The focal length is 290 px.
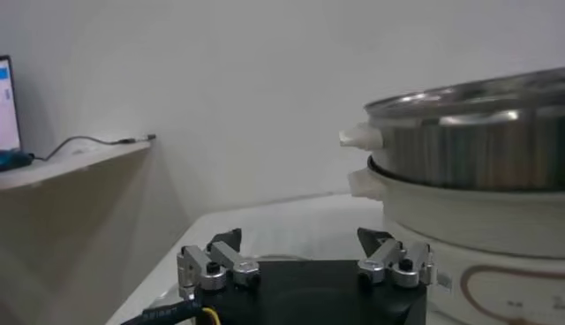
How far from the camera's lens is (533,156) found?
0.698 feet

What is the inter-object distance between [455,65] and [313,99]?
31.9 centimetres

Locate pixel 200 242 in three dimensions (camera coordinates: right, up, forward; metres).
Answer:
(-0.169, -0.154, 0.599)

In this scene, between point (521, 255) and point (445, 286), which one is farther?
point (445, 286)

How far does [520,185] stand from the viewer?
8.66 inches

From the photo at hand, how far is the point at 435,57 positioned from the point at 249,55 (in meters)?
0.419

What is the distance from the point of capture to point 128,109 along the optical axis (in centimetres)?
74.2

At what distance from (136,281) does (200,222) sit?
34.0cm

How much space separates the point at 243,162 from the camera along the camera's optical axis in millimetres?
739

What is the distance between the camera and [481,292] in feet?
0.833

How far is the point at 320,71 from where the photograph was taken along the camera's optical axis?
0.672 metres

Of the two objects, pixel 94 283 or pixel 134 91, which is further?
pixel 94 283

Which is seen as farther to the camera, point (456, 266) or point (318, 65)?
point (318, 65)

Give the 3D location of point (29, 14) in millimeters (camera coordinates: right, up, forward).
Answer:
(-625, 376, 715)

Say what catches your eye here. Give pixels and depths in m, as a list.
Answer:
- steamer (477, 141): 0.229 m

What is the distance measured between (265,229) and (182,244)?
0.176 m

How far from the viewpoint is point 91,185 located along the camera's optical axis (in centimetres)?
80.2

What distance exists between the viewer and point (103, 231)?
2.727 ft
